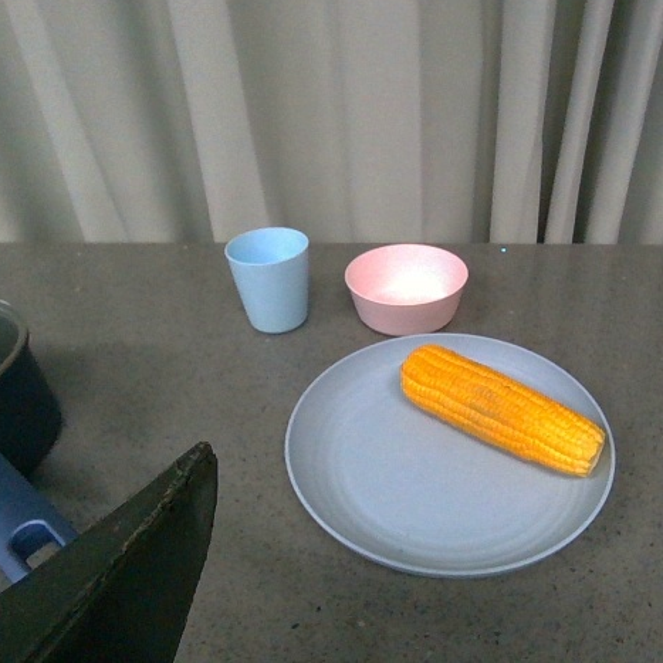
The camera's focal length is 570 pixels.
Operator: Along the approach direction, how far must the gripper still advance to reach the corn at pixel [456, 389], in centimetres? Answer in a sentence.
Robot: The corn at pixel [456, 389] lies ahead of the gripper tips, along the gripper axis, by 25.5 centimetres.
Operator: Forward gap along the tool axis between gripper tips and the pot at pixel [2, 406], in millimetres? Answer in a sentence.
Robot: The along-axis distance from the fingertips to the pot at pixel [2, 406] works out to 222 millimetres.
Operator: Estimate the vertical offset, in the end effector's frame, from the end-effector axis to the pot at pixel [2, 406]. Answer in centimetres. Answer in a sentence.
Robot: In the tool frame, the vertical correction needed to align with the pot at pixel [2, 406] is 16.3 centimetres down.
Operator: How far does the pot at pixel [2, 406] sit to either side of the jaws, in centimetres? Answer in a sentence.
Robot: Relative to the jaws, the side-to-side position of the pot at pixel [2, 406] is 27.7 centimetres to the left.
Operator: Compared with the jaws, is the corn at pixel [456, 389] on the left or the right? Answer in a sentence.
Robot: To bring the tool in line with the corn at pixel [456, 389], nudge it right.
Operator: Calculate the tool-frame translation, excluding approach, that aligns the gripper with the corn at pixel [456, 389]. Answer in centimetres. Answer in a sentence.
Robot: To center the corn at pixel [456, 389] on the tool axis, the gripper moves 3.0 centimetres to the right and 17.2 centimetres down.
